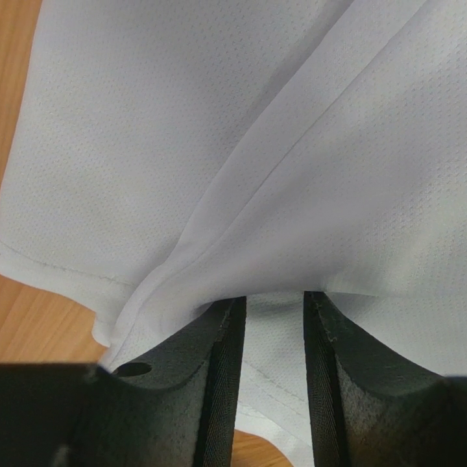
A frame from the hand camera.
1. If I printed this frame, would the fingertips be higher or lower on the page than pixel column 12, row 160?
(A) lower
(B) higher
A
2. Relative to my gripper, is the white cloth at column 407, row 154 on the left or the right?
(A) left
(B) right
B
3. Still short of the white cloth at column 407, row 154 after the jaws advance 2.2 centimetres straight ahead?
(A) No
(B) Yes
A
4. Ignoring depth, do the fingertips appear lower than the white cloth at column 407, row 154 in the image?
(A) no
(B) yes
B
